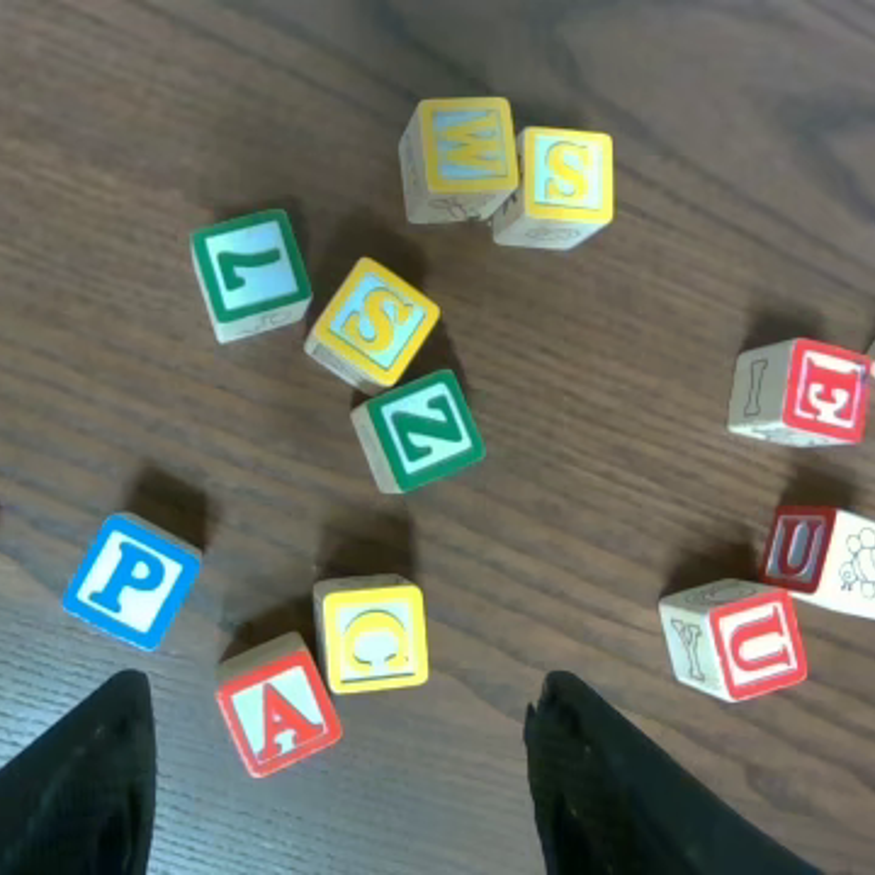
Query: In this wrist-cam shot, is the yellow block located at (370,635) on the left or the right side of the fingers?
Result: Right.
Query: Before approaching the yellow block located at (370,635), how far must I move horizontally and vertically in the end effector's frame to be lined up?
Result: 1.0 centimeters to the right, 8.3 centimeters down.
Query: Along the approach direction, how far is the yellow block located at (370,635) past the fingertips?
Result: ~11.3 centimeters.
